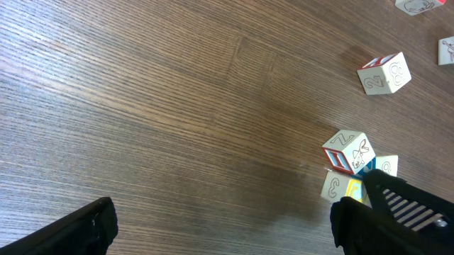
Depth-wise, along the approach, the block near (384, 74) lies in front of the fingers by 14.7 cm.
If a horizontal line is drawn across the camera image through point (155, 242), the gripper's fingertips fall above it.
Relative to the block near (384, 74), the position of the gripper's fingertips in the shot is lower.
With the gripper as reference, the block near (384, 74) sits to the right.
